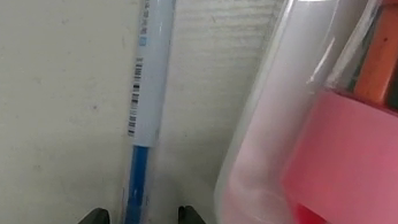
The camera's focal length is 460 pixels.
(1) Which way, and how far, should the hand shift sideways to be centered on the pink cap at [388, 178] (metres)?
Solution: 0.055 metres right
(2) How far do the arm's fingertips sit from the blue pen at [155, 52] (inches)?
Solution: 2.1 inches
